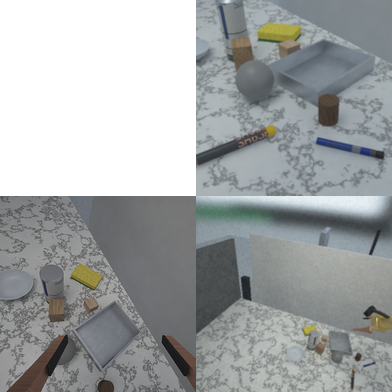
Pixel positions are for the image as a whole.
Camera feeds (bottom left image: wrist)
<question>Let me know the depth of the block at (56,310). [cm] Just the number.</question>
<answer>35.5</answer>
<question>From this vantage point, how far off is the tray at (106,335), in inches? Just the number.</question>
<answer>16.0</answer>
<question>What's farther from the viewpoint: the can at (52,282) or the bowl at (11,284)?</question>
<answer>bowl</answer>
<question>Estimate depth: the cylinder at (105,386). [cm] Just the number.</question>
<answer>31.0</answer>
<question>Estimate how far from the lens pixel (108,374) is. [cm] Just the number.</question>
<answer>35.9</answer>
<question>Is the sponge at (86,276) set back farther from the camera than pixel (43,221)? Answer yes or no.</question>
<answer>No</answer>
